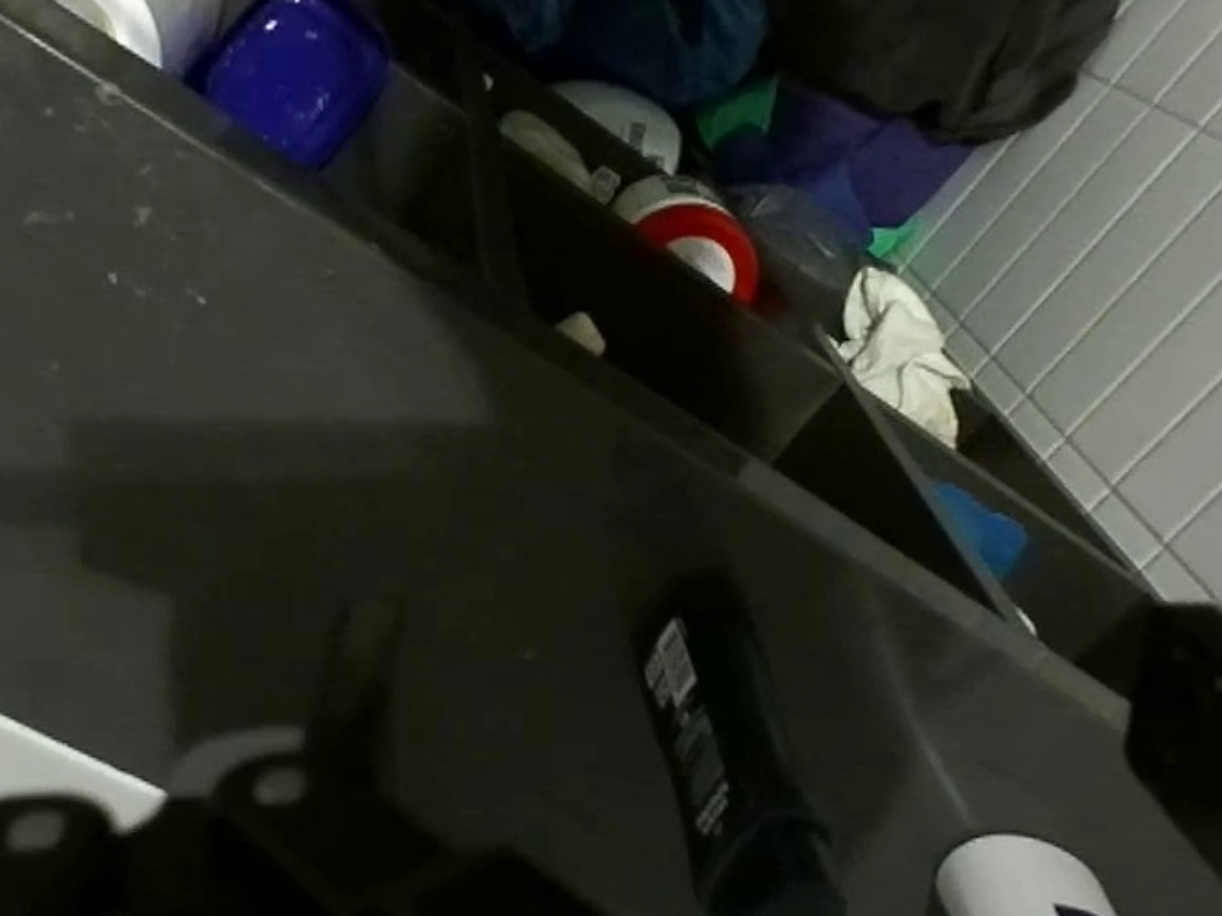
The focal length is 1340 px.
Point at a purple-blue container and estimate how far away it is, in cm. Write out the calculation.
Pixel: (294, 68)
Endpoints: (238, 20), (364, 115)
Size in pixels = sqrt((364 - 238)^2 + (115 - 20)^2) = 158 px
Real size ≈ 7.0 cm
Distance from the camera = focal length * real size / size in pixels = 1340 * 7.0 / 158 = 59.4 cm
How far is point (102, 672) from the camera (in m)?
0.45
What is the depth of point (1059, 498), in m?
0.94
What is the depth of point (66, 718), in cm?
45.9
